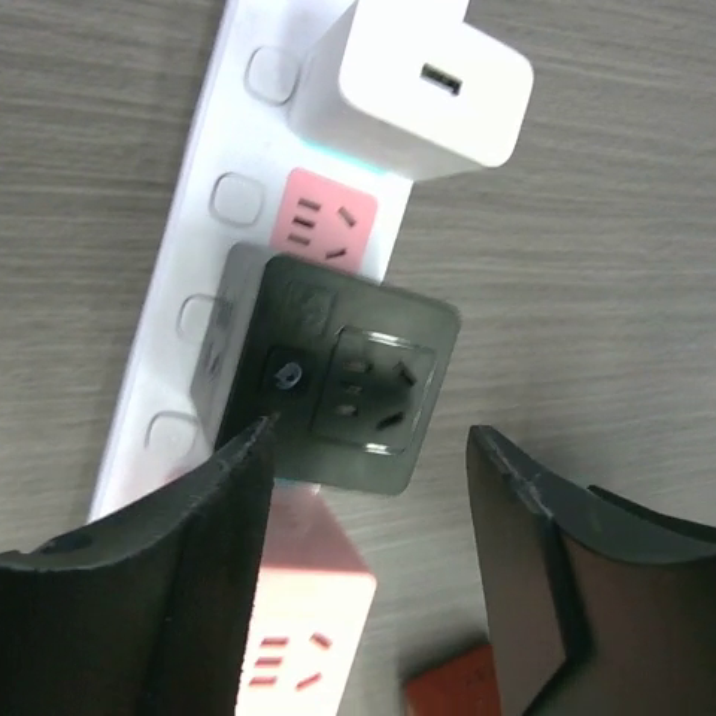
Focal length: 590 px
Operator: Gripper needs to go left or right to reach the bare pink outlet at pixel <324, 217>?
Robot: Left, that's it.
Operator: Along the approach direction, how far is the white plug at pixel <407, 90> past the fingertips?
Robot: The white plug at pixel <407, 90>: 6.8 centimetres.
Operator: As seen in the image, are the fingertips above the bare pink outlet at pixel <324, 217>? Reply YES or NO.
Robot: NO.
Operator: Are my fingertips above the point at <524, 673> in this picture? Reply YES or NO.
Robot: YES.
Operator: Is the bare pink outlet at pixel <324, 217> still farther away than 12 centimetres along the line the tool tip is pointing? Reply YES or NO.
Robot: NO.
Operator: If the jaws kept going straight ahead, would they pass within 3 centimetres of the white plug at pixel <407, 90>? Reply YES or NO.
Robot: NO.
